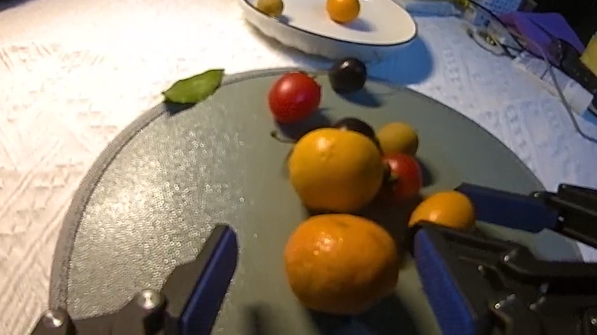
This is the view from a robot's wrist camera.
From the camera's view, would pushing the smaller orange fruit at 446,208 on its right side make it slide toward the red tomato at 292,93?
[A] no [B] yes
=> [B]
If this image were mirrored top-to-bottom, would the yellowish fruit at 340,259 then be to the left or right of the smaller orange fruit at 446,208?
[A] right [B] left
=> [B]
